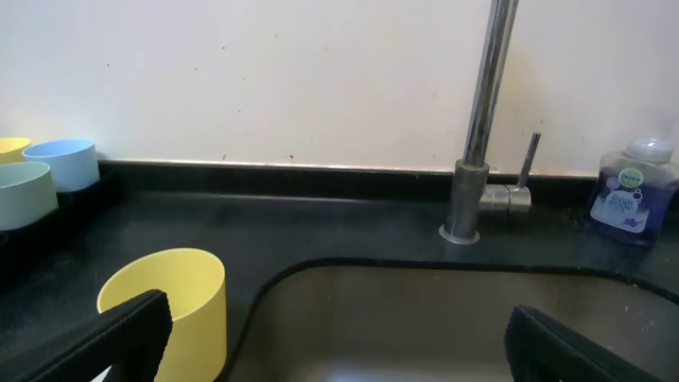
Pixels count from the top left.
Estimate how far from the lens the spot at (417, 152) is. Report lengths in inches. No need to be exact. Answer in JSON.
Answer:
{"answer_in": 19}
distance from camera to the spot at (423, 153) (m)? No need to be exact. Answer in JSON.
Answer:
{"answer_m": 0.49}
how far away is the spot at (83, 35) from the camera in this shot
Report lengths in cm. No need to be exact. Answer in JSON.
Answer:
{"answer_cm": 45}
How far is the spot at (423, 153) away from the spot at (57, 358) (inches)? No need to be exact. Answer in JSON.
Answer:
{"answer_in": 18}
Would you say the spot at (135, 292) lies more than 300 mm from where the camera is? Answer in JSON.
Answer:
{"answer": false}
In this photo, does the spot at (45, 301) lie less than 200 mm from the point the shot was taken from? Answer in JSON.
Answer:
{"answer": false}
